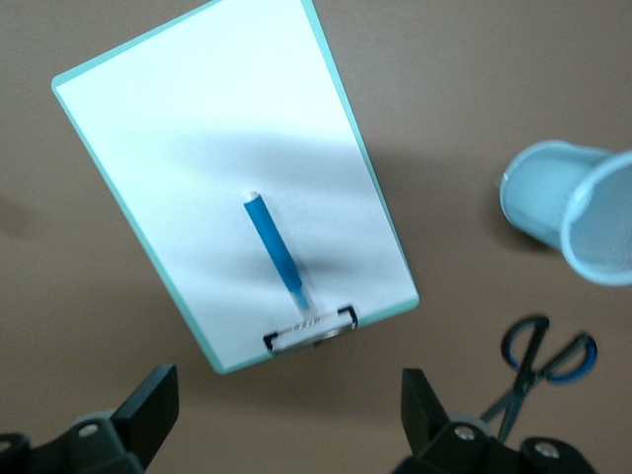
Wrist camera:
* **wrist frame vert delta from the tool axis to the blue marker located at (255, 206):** Up by 67mm
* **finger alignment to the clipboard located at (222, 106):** Left by 67mm, then up by 151mm
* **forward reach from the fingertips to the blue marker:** 177mm
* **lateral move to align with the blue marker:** Left by 42mm
